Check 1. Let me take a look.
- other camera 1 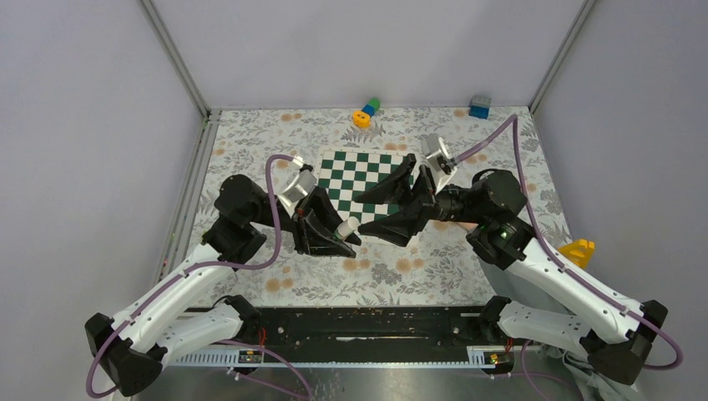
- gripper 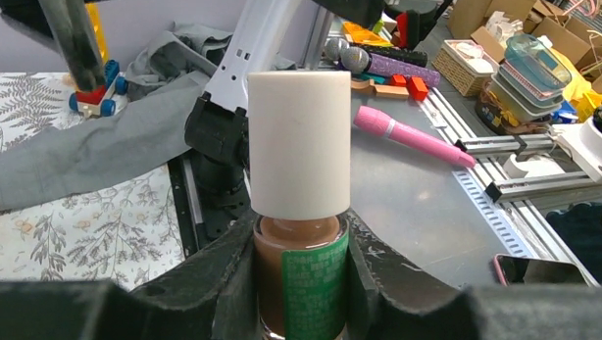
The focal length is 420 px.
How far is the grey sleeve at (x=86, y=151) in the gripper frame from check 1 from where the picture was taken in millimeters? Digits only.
562
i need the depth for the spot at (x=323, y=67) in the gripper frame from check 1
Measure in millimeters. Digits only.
908
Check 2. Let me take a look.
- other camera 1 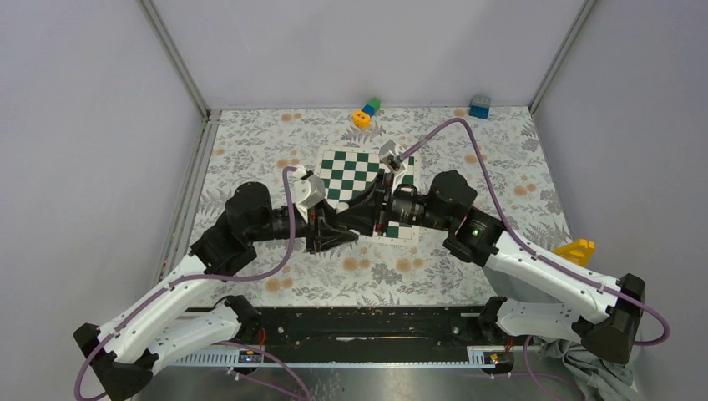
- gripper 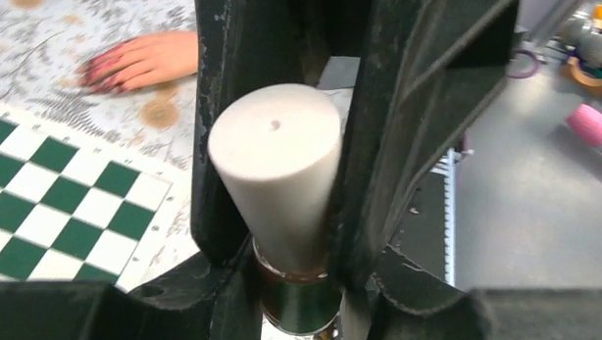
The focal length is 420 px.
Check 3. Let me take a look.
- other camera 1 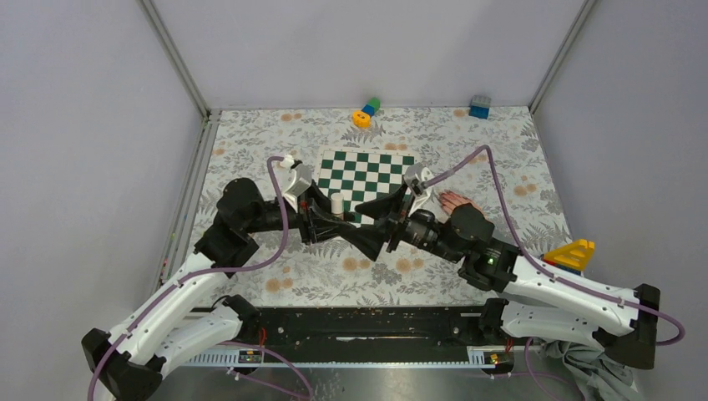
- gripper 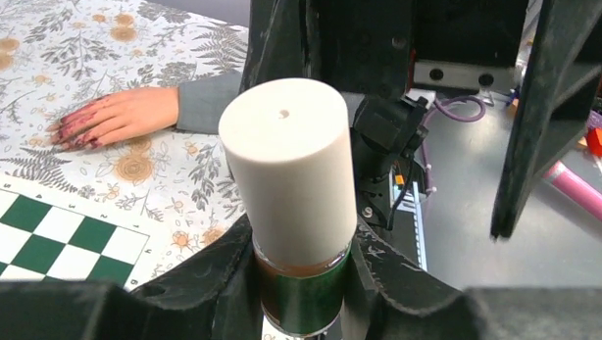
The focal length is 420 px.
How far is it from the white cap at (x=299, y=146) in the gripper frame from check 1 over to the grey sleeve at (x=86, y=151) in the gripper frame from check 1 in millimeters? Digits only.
553
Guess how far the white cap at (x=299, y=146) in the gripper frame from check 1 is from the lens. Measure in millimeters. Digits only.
88
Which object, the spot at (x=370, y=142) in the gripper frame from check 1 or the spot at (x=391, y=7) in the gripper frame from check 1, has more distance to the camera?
spot at (x=391, y=7) in the gripper frame from check 1
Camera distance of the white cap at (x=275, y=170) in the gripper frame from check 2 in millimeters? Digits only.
67
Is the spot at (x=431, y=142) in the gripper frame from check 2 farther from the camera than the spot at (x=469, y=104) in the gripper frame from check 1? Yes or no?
No.
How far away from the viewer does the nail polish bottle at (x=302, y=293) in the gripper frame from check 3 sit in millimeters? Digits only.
100
